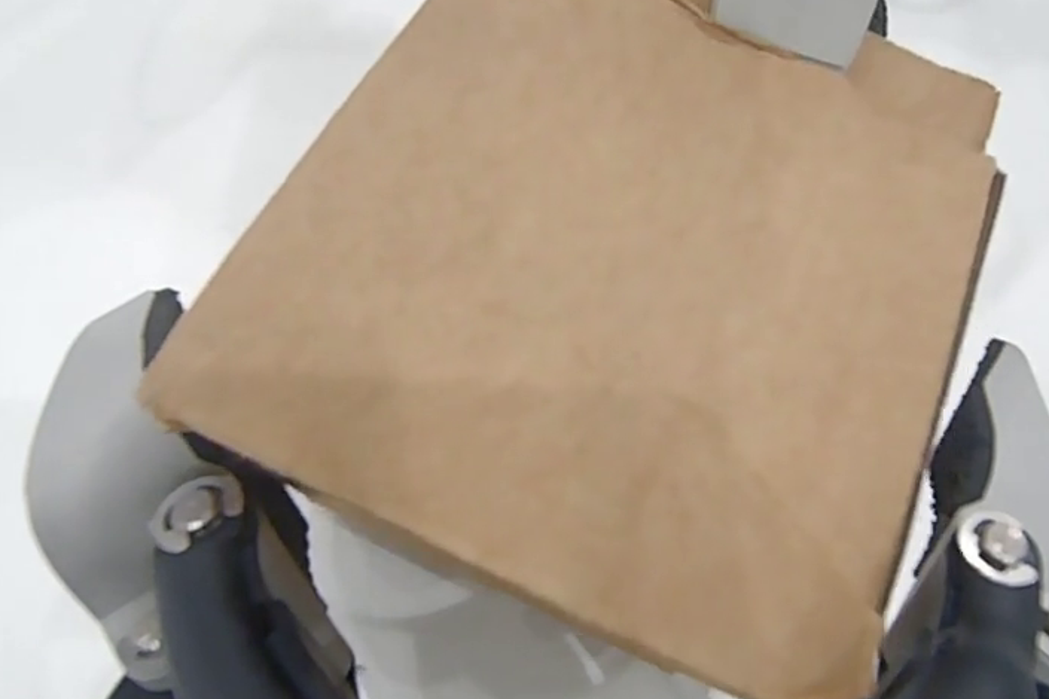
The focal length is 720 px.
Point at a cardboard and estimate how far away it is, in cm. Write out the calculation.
Location: (601, 310)
Endpoints: (318, 138), (931, 432)
Span in pixels = √((931 − 318)² + (432 − 138)²) = 680 px
Real span ≈ 8.6 cm
Depth = focal length × real span ÷ span in pixels = 720 × 8.6 ÷ 680 = 9.1 cm
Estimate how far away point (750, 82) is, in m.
0.104
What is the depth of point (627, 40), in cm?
10.4
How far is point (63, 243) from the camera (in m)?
0.154
